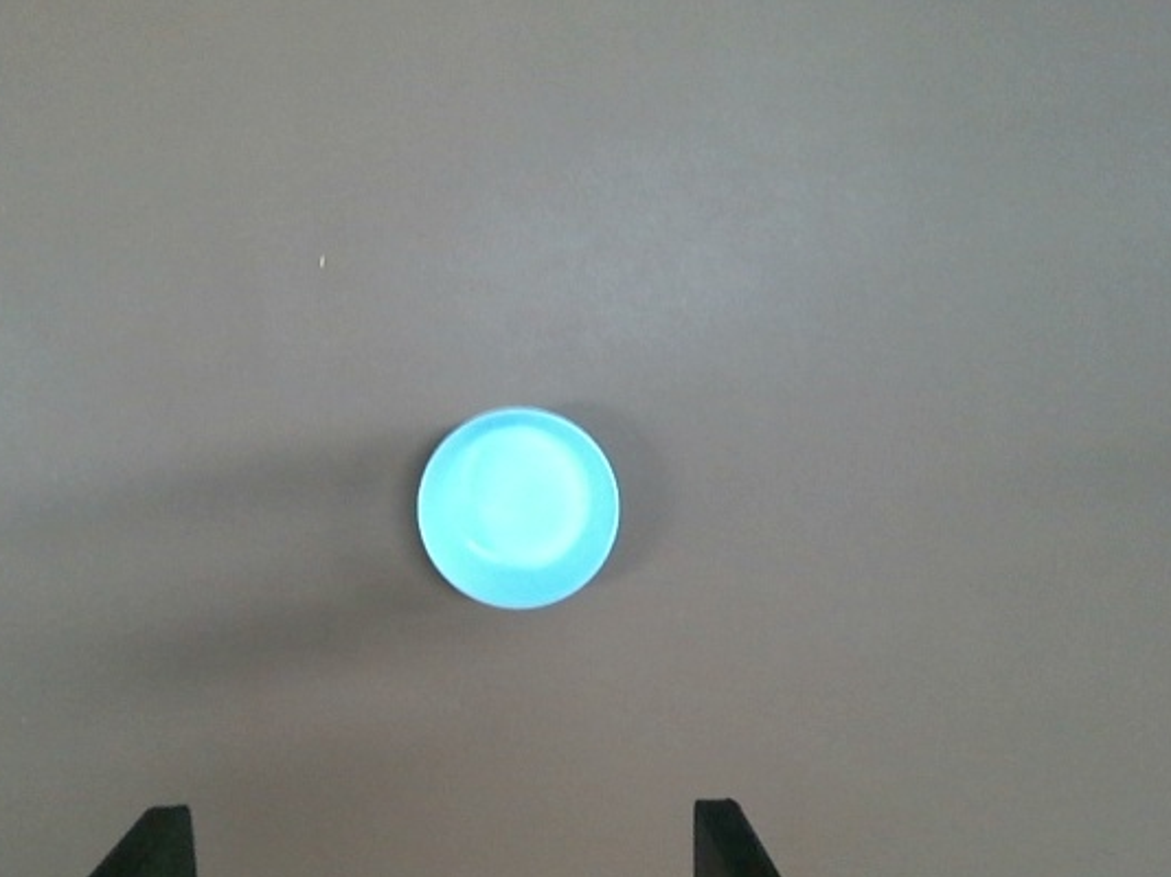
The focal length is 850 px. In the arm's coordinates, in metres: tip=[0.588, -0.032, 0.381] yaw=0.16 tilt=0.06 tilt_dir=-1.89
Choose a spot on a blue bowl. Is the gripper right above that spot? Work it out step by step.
Blue bowl: at (518, 494)
Where the gripper would land: (493, 501)
Offset right in the image ≈ 0.016 m
Offset up in the image ≈ 0.004 m
Image right, in the arm's axes = (cos(yaw), sin(yaw)) = (cos(0.16), sin(0.16)) = (0.987, 0.159)
Image up, in the arm's axes = (-sin(yaw), cos(yaw)) = (-0.159, 0.987)
Move = offset right × image right + offset up × image up = 0.016 × (0.987, 0.159) + 0.004 × (-0.159, 0.987) = (0.015, 0.006) m
Target = tip + move = (0.588, -0.032) + (0.015, 0.006) = (0.603, -0.026) m
Length of the move = √(0.015² + 0.006²) = 0.016 m
Lined up (within 0.02 m)? 0.016 < 0.02, so yes
